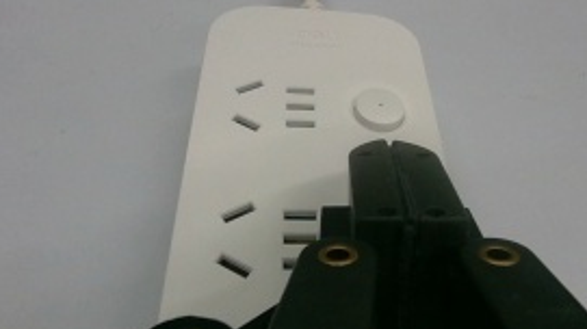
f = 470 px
which way does the power strip need to move to get to the round button? left or right?
right
Is the power strip located up or down from the round button, as seen in the picture?
down
Is the round button over 30 millimeters across? (yes/no)
no
